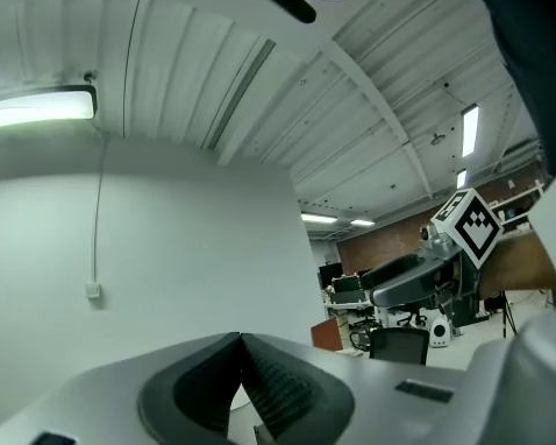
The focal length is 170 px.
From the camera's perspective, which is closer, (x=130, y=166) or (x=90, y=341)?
(x=90, y=341)

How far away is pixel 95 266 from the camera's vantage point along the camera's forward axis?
68.7cm

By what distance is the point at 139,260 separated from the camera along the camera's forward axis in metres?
0.881

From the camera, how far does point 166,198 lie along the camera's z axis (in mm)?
1164

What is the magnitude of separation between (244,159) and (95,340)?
2.038m

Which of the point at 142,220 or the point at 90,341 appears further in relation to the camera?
the point at 142,220

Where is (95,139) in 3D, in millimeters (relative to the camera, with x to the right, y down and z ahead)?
(-1404, -756, 914)

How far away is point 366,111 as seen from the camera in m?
1.687

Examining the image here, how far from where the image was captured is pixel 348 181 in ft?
9.992

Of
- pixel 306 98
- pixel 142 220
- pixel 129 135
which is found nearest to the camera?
pixel 142 220

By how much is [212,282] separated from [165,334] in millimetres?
486

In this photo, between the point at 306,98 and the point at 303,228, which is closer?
the point at 306,98

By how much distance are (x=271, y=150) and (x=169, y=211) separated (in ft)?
4.334

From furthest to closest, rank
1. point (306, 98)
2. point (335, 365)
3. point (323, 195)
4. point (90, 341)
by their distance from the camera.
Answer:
1. point (323, 195)
2. point (306, 98)
3. point (90, 341)
4. point (335, 365)

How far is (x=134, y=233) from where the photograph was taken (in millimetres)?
920

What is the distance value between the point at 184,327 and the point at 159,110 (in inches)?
63.93

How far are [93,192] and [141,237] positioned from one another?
0.490 metres

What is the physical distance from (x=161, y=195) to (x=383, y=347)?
7.264 ft

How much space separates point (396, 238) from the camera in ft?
17.019

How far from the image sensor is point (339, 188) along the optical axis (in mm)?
3227

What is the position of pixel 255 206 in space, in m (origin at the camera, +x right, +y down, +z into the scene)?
(-0.216, -0.155, 1.704)

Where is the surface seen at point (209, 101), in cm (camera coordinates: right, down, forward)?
(-49.3, -98.2, 122.0)

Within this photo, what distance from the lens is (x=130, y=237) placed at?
897 mm
